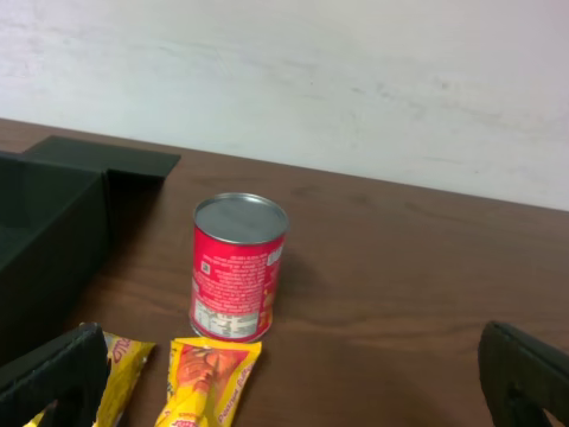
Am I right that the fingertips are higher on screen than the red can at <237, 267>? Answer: no
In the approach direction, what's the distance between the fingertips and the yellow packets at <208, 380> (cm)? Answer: 9.9 centimeters
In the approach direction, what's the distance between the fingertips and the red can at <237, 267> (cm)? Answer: 15.1 centimeters
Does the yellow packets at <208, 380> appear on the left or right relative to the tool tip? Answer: left
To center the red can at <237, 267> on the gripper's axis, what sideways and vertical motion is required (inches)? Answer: 1.4 inches left; 2.9 inches down
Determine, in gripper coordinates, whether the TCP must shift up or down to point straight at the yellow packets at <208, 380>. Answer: down
